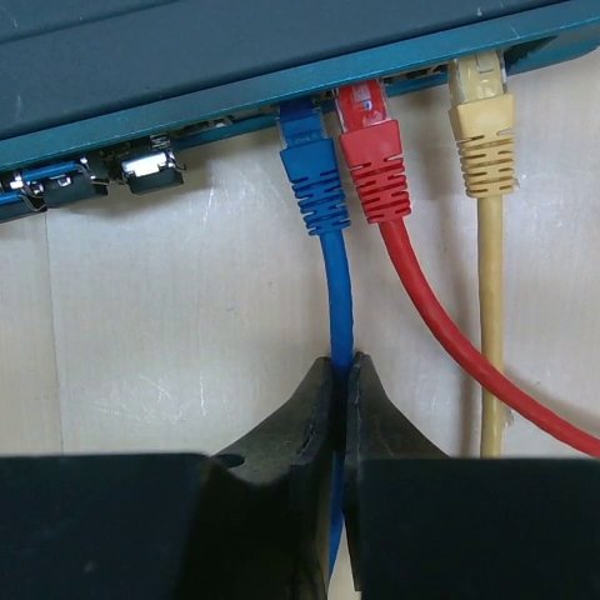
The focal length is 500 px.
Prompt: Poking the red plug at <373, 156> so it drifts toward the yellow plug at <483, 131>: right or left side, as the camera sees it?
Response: left

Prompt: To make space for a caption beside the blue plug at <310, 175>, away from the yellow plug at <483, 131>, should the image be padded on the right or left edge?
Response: left

